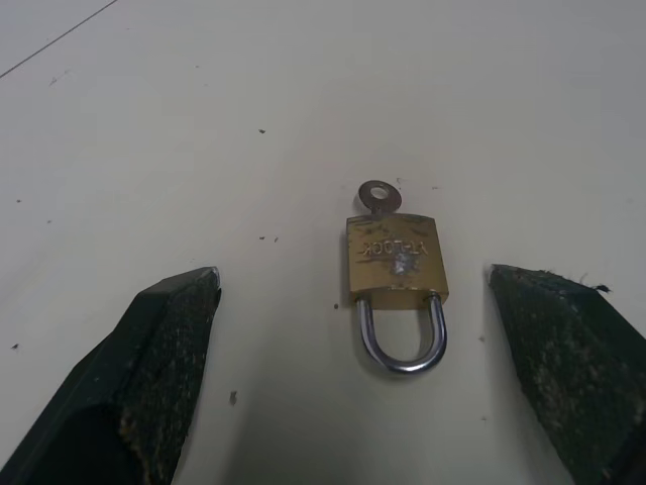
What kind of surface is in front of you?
A plain, whitish surface with dark specks
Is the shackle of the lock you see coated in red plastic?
No, the shackle is bare, silver-coloured metal.
Can you see whether the padlock located at (397,264) or the spot at pixel (439,188) is farther from the camera? Answer in JSON.
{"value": "spot at pixel (439,188)"}
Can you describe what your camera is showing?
A small brass-coloured padlock with a key in it lies on a pale, speckled surface between two dark gripper fingers.
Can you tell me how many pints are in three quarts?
There are six pints in three quarts.
I want to know how far the key located at (378,196) is from the camera. In centimeters, please. Answer in JSON.
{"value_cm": 11.8}
What's the distance from my viewpoint to the spot at pixel (332,462) (centimeters)? Answer in JSON.
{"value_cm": 8.1}
Which has the larger distance to the camera, the spot at pixel (247,175) or the spot at pixel (473,393)? Answer in JSON.
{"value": "spot at pixel (247,175)"}
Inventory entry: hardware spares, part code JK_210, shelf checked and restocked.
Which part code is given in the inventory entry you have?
JK_210
